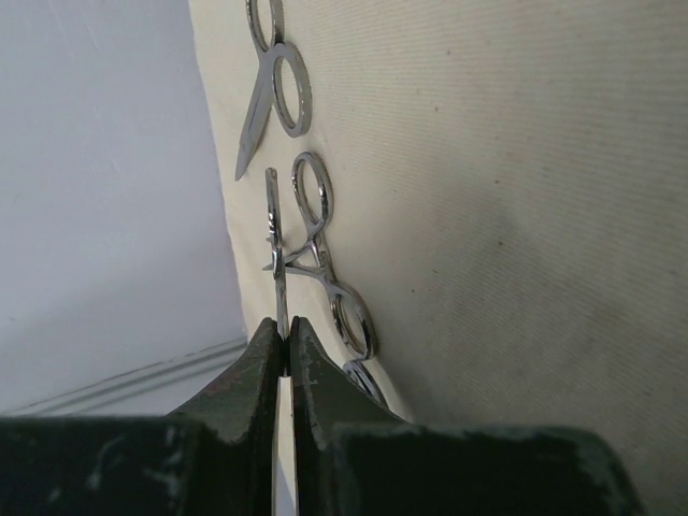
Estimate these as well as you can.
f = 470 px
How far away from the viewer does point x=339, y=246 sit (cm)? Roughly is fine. 14 cm
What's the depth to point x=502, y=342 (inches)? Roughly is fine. 3 in
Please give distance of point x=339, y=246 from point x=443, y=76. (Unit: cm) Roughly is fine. 7 cm
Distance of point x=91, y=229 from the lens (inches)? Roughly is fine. 16 in
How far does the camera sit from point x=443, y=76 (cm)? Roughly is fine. 7 cm
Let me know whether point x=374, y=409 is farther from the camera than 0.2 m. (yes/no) no
